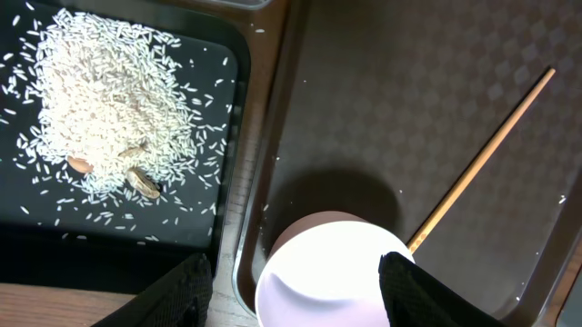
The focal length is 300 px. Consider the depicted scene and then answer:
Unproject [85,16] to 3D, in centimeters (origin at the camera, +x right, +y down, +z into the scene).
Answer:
(-13.5, -9.6, 18.9)

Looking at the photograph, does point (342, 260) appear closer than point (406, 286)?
No

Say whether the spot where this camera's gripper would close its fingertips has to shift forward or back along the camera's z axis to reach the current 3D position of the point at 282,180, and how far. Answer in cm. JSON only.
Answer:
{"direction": "forward", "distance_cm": 13.7}

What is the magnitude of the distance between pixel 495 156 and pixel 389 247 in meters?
0.125

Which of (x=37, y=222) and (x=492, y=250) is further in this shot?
(x=492, y=250)

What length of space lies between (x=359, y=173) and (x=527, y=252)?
19.0 cm

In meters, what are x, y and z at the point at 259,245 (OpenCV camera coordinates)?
(-0.028, 0.067, 0.243)

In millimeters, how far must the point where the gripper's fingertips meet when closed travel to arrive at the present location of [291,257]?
156

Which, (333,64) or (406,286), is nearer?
(406,286)

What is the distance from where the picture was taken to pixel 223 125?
217 mm

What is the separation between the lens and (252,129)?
222mm

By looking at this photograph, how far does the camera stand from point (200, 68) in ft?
0.675

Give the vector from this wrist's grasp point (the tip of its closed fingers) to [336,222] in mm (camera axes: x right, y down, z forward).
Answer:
(30, 6, 102)

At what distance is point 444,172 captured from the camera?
24.7 centimetres

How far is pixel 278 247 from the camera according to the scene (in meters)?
0.205

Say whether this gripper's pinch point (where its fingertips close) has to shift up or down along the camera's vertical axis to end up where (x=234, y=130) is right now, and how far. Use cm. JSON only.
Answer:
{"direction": "up", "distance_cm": 5.9}

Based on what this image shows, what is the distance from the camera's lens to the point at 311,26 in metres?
0.208

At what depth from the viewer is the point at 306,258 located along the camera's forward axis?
247 mm

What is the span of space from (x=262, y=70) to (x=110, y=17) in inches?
4.09

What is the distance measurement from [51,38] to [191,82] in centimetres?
9.0

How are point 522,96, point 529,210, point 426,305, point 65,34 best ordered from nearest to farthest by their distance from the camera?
point 426,305
point 65,34
point 522,96
point 529,210

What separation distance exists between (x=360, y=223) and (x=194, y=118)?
138 millimetres

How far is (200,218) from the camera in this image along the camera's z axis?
232 mm

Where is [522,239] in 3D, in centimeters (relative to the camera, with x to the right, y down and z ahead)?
(21.4, 7.0, 27.4)

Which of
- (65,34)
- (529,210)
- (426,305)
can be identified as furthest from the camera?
(529,210)

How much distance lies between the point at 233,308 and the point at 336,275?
0.311 ft

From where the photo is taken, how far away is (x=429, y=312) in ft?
0.209
